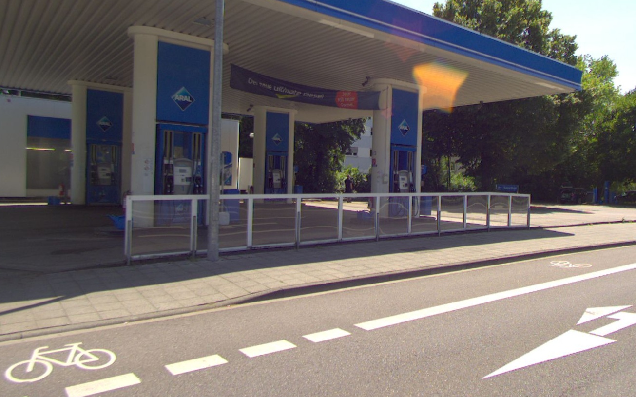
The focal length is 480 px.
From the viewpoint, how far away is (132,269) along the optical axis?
7.84 meters

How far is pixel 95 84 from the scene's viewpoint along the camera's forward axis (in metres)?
19.3

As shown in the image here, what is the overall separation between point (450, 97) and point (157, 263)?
14.3 metres

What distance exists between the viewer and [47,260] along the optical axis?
8.49m

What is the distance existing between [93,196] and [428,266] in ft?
50.7

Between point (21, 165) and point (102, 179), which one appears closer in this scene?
point (102, 179)

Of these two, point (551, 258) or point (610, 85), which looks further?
point (610, 85)

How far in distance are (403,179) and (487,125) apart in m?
21.8

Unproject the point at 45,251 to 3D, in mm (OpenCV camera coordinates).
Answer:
(-4943, 927, 9383)

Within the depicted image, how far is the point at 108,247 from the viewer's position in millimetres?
9846

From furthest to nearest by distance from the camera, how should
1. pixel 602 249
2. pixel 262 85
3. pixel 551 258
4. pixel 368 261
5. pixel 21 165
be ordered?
pixel 21 165 > pixel 262 85 > pixel 602 249 > pixel 551 258 > pixel 368 261

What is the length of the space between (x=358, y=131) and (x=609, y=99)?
1208 inches

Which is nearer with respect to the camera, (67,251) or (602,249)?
(67,251)

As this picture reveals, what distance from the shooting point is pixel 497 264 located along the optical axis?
9364 mm

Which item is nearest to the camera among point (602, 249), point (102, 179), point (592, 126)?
point (602, 249)

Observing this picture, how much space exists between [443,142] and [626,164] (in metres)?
17.2

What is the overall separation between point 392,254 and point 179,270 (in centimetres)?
399

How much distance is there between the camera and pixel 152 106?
11.9 m

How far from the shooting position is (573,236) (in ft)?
43.5

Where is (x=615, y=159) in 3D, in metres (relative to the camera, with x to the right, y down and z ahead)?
(26.82, -3.39, 41.21)

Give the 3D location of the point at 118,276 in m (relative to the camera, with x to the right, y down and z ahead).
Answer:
(-2.89, 1.09, 7.40)

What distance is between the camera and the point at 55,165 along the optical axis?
78.5 feet

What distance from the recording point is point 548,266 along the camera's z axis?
9.10 m
